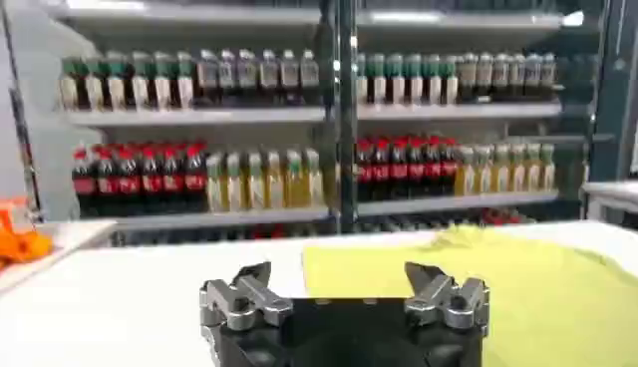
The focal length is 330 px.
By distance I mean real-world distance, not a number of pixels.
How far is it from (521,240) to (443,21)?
948mm

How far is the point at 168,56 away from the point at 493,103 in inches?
49.50

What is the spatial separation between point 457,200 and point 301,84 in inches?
29.62

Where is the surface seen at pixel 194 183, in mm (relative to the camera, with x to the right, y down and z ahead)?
(-439, -17, 1155)

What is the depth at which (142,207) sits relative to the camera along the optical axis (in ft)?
3.753

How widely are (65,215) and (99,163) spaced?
0.450 metres

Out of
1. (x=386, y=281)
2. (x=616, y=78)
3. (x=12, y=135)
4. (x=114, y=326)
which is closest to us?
(x=114, y=326)

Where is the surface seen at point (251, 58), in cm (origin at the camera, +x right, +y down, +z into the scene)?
(-24.3, -46.0, 116.7)

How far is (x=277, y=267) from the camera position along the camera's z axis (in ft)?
1.881

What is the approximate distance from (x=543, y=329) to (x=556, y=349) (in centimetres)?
3.7

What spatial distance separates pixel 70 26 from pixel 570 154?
196.0 cm

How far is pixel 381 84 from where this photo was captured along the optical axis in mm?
1239

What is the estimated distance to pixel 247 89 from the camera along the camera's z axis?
1.176m

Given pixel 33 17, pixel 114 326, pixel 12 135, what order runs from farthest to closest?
1. pixel 12 135
2. pixel 33 17
3. pixel 114 326

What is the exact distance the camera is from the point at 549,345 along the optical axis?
0.358m

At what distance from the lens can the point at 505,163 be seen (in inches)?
52.89

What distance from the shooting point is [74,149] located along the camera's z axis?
4.528 ft

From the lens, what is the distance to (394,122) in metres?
1.525

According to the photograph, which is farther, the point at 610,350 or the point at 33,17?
the point at 33,17

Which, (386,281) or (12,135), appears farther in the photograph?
(12,135)

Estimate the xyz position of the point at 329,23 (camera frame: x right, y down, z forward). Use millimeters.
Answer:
(31, -541, 1079)

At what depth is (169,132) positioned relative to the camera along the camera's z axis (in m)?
1.399

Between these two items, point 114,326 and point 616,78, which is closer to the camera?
point 114,326
